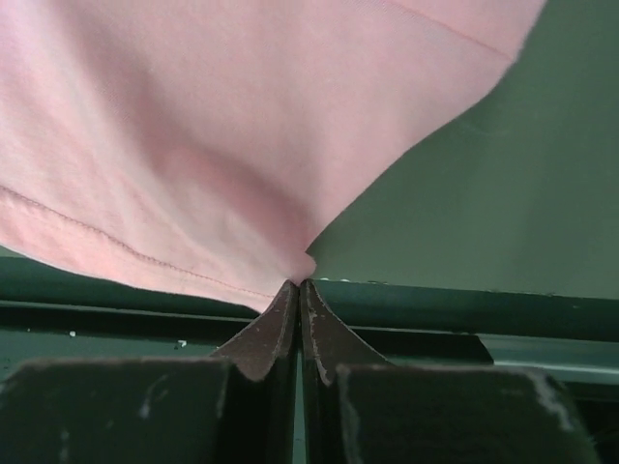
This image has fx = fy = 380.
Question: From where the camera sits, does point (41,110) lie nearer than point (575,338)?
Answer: yes

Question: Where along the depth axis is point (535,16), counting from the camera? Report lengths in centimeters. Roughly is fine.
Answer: Looks like 12 centimeters.

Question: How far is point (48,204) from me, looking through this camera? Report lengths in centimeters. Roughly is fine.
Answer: It's roughly 15 centimeters from the lens.

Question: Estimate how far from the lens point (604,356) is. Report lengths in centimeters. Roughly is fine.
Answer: Roughly 19 centimeters.

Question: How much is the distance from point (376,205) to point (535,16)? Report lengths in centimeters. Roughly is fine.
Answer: roughly 8 centimeters

